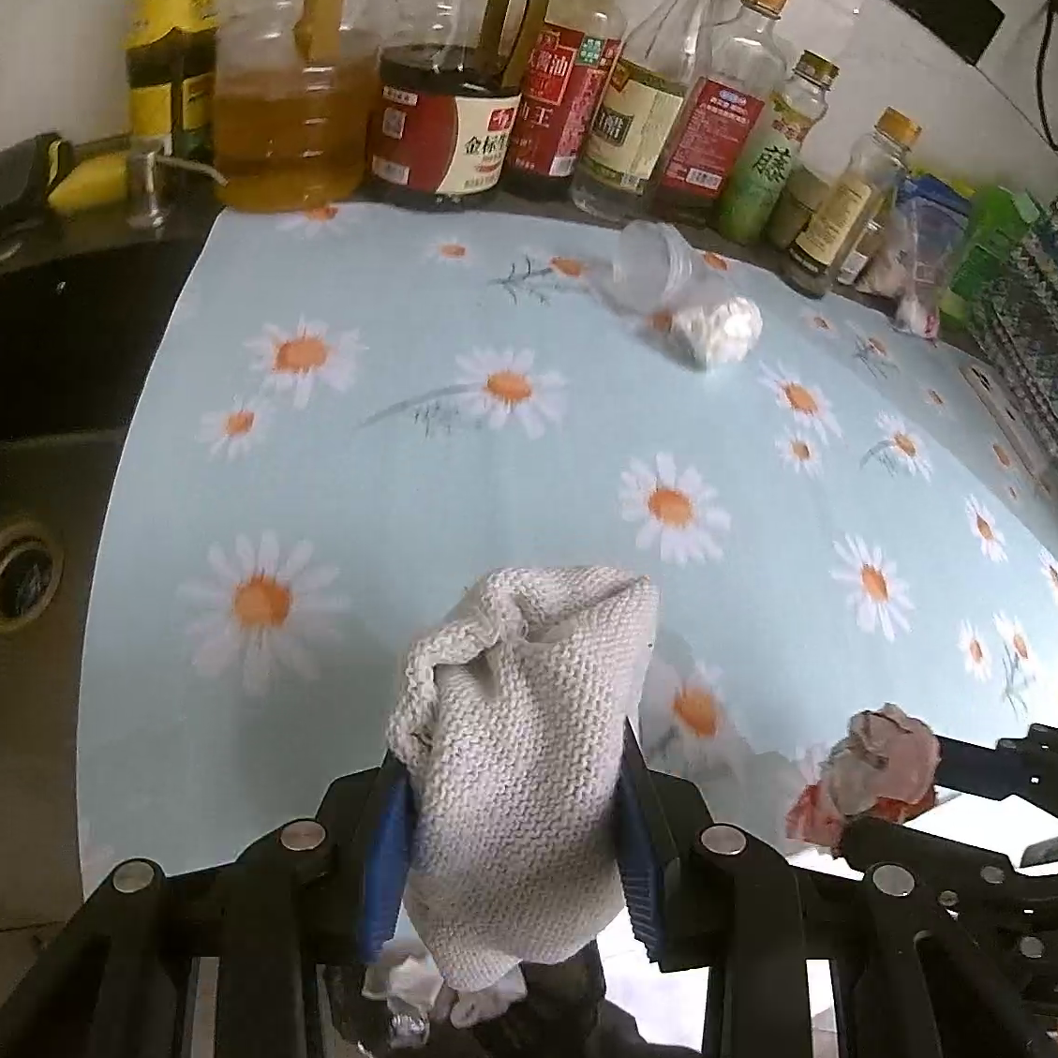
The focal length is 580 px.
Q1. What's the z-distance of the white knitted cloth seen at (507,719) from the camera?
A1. 9.5 centimeters.

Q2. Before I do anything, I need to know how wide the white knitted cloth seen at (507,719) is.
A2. 3.7 centimeters.

